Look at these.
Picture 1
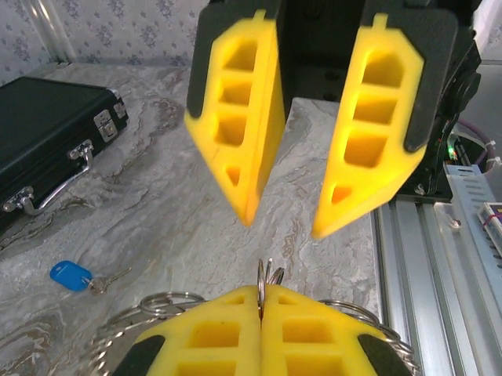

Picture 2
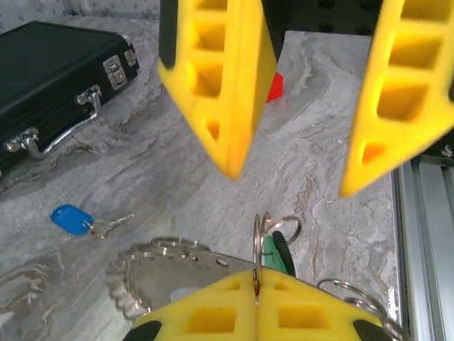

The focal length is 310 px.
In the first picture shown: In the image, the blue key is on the left.
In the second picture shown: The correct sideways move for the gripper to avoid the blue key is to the right.
